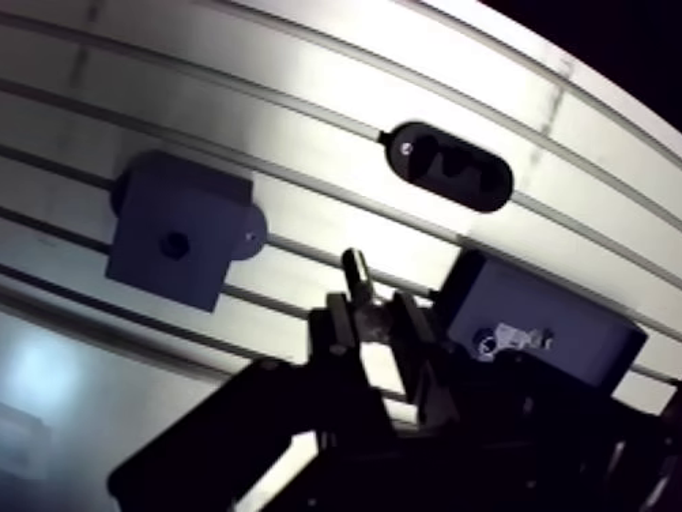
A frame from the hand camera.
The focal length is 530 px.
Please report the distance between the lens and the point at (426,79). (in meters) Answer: 0.365 m
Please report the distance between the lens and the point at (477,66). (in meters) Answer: 0.358 m
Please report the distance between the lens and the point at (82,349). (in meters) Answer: 0.386 m
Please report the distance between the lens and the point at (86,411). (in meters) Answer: 0.410 m
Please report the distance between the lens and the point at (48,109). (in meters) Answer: 0.327 m
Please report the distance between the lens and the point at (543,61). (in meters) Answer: 0.362 m
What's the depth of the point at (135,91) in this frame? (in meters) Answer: 0.334 m
